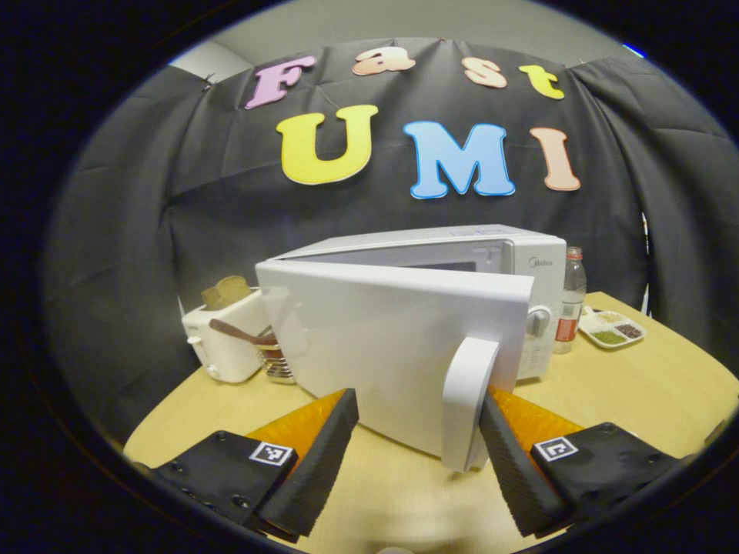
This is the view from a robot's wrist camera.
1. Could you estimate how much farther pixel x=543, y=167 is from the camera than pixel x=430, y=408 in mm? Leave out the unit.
460
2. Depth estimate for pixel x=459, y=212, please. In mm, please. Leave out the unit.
715
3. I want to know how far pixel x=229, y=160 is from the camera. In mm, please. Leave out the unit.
696
